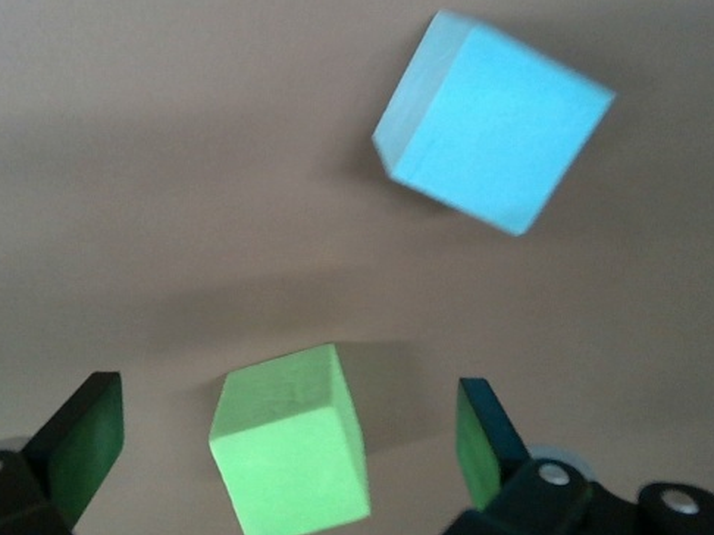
how wide the light blue block is in mm? Return JSON. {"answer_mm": 74}
Depth estimate for the light blue block, please. (in mm) Return JSON. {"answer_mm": 199}
